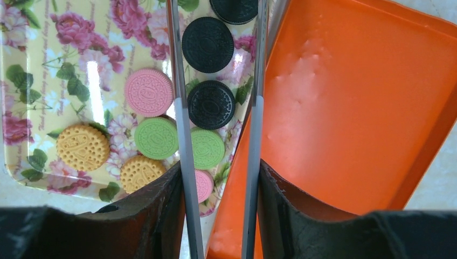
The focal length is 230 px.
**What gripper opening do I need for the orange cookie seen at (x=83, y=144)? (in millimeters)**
48

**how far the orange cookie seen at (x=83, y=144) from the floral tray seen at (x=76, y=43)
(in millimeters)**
92

